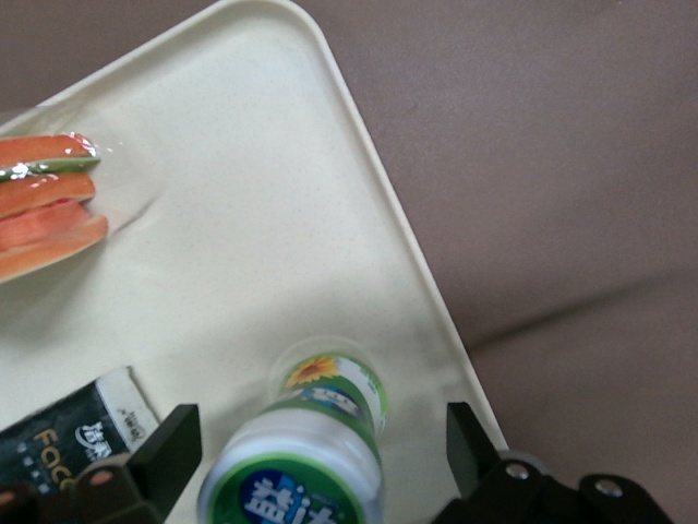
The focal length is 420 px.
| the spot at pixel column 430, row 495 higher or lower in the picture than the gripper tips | lower |
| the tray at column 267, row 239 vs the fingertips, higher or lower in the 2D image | higher |
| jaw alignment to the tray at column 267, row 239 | 30 millimeters left, 58 millimeters up |
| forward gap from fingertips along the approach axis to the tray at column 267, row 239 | 47 millimeters |
